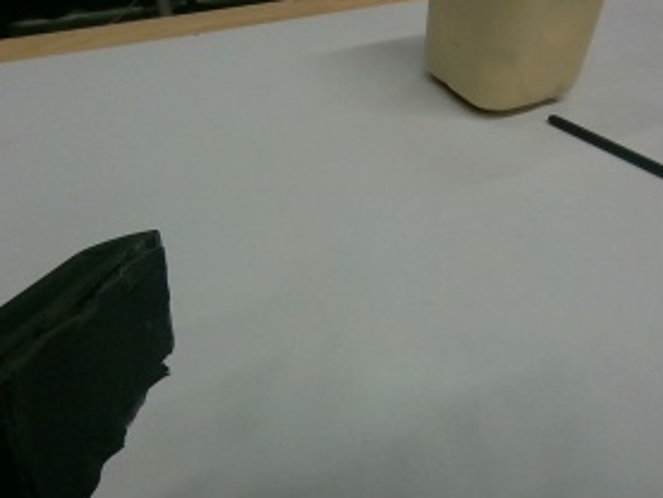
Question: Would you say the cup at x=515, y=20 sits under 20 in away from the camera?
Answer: yes

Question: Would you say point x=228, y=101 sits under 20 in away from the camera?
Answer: yes

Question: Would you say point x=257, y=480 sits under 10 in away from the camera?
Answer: yes

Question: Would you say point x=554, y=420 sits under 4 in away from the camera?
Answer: no

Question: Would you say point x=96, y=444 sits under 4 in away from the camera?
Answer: yes

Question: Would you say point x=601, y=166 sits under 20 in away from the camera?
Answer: yes

